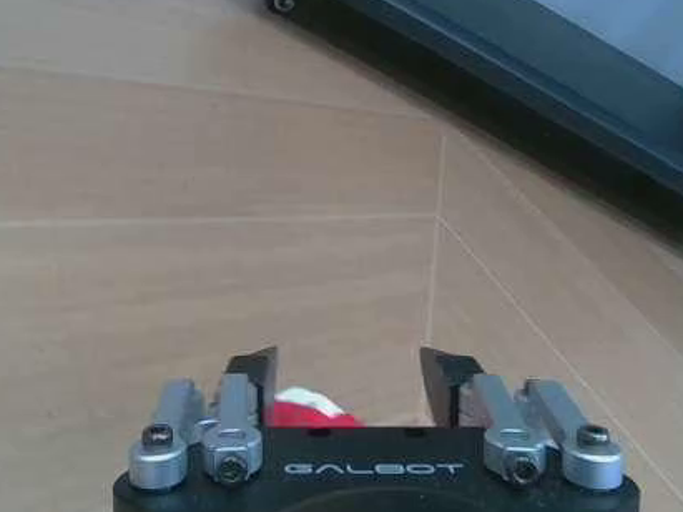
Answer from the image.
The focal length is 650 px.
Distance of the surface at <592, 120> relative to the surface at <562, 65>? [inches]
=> 4.2 inches.
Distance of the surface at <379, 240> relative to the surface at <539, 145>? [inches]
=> 14.6 inches.
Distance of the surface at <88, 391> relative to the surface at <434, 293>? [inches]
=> 8.8 inches.
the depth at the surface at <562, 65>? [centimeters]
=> 67.4 centimeters.
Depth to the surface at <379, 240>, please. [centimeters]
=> 42.4 centimeters.
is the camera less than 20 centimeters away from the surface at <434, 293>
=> Nope.
